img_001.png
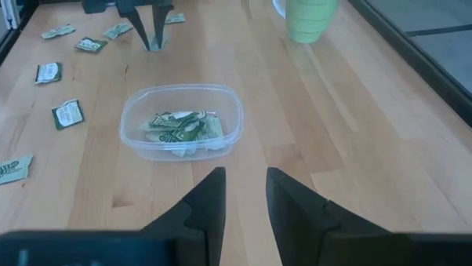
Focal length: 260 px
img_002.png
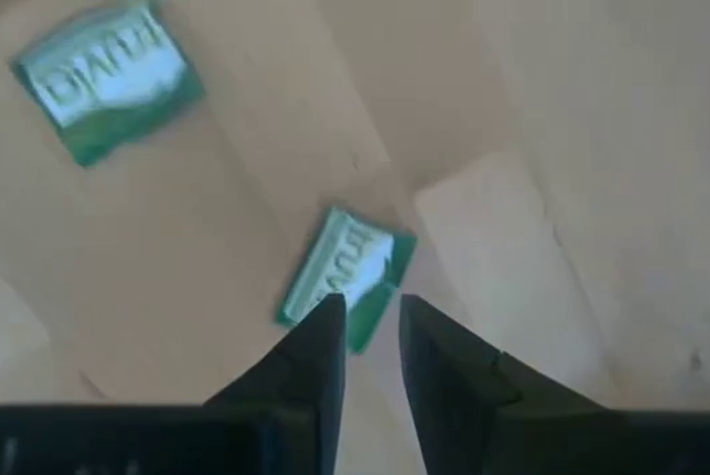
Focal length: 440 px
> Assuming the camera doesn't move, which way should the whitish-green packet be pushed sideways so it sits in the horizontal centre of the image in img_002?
right
